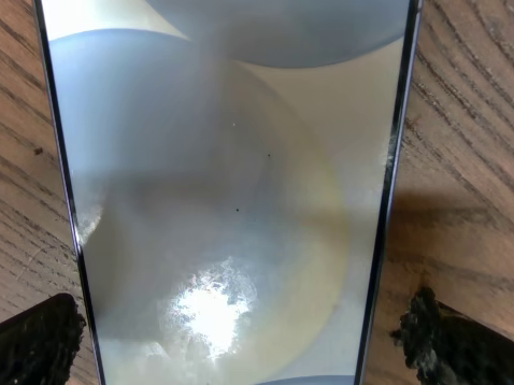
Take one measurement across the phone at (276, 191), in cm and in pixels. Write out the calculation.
Actual size: about 7.8 cm
Endpoints: (66, 191), (391, 191)
Apparent size = 391 - 66 = 325 px
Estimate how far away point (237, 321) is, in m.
0.090
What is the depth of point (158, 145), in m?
0.077
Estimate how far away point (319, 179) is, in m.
0.079
